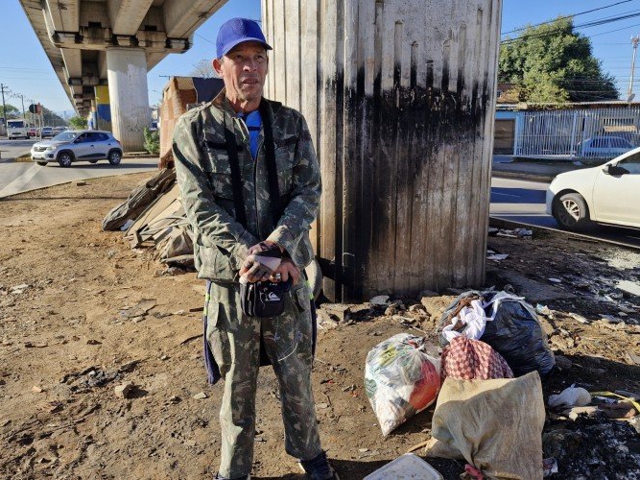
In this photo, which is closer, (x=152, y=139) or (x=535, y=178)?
(x=535, y=178)

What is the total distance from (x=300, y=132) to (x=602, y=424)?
7.09 ft

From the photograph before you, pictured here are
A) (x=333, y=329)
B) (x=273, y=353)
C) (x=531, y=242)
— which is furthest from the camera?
(x=531, y=242)

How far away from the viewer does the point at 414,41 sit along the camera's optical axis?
448cm

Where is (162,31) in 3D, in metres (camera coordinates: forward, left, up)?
(27.14, 8.30, 11.00)

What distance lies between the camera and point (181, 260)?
6.13 m

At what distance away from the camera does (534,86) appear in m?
36.7

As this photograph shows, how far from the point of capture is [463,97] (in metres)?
4.77

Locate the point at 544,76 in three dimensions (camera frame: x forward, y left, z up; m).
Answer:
(35.62, -15.28, 11.14)

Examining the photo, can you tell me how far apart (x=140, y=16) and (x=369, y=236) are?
74.8ft

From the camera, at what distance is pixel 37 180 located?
16311 millimetres

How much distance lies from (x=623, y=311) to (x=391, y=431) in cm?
308

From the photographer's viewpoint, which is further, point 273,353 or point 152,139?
point 152,139

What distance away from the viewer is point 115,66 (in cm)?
2746

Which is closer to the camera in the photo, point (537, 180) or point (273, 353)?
point (273, 353)

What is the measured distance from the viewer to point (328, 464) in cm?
252

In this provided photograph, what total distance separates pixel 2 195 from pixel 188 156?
12464 millimetres

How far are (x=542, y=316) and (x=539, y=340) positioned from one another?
127cm

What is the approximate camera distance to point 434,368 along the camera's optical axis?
9.87ft

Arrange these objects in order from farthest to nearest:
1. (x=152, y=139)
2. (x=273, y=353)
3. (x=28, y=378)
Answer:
(x=152, y=139)
(x=28, y=378)
(x=273, y=353)

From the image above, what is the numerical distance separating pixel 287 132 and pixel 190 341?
2.40 meters

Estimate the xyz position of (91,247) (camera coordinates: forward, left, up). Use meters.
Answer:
(7.40, 3.29, -0.10)

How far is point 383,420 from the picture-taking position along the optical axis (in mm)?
2944
